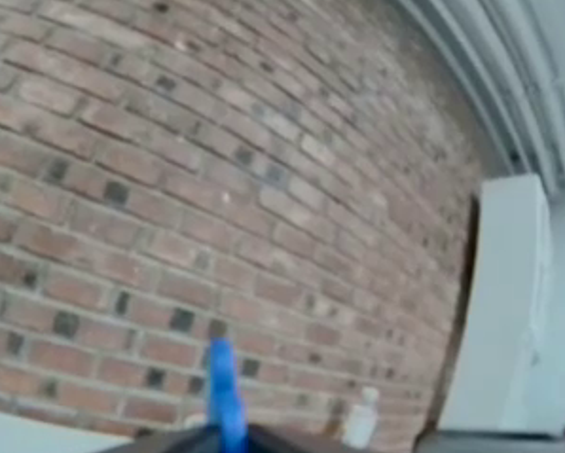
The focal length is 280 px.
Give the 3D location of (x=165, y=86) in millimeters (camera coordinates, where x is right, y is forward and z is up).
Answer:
(-206, 496, 271)

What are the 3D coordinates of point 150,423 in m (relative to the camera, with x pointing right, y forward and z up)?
(-0.227, 0.393, -0.348)

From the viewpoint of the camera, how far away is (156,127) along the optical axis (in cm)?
47.6

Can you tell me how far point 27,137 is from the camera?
0.344m

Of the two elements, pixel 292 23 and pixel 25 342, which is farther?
pixel 292 23

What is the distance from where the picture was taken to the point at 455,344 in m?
1.146

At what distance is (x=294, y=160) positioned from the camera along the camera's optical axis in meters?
0.657

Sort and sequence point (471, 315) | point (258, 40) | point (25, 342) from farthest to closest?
1. point (471, 315)
2. point (258, 40)
3. point (25, 342)

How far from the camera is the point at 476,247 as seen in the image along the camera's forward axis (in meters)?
1.331

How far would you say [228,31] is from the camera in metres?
0.596

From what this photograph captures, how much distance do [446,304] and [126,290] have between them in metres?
1.155

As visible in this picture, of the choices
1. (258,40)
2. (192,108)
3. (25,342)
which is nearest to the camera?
(25,342)

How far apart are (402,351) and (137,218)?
2.884 feet

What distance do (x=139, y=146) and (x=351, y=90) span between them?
62.8 centimetres

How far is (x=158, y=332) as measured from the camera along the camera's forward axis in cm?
43.1

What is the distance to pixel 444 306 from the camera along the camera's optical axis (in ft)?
3.511

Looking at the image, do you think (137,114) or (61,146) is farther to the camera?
(137,114)

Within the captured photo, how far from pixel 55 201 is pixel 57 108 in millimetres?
159

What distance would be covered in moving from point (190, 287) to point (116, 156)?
26.0 centimetres

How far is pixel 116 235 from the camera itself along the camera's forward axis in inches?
16.26

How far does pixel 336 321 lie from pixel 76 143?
2.191ft

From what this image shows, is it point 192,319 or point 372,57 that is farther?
point 372,57

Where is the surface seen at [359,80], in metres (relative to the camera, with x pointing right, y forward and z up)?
(0.237, 0.854, 0.441)
